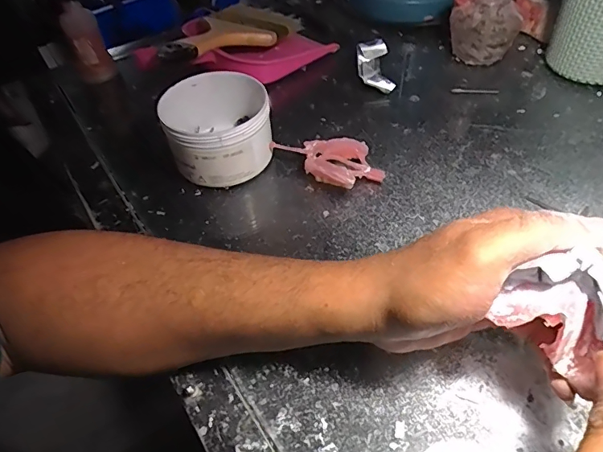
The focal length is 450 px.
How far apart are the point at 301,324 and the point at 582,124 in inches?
14.28

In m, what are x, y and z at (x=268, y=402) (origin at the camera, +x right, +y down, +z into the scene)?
(-0.020, 0.107, 0.271)

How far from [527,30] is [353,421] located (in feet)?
1.648

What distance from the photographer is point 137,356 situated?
0.260 metres

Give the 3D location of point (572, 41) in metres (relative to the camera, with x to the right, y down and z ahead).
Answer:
(0.272, -0.185, 0.450)

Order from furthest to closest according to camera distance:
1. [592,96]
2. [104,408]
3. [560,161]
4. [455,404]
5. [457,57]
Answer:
[104,408] → [457,57] → [592,96] → [560,161] → [455,404]

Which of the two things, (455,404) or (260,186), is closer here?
(455,404)

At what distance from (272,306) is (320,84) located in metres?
0.331

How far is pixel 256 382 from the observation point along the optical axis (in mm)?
280

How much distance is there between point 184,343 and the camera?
0.256m

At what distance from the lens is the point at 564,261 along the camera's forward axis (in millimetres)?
202

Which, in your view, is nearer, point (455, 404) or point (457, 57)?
point (455, 404)

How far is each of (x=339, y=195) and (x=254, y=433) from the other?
0.653ft

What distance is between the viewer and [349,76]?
0.495 m

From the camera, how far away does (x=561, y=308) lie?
207 mm

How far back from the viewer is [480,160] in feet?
1.317

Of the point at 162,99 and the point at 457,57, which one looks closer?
the point at 162,99

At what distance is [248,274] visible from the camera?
0.797 ft

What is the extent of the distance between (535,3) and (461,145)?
0.808ft

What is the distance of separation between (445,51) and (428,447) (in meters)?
0.442

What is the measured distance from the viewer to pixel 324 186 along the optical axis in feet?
1.265

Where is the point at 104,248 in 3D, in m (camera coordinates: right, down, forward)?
(-0.116, 0.013, 0.263)

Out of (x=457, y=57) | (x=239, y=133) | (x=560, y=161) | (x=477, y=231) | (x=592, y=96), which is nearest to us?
(x=477, y=231)
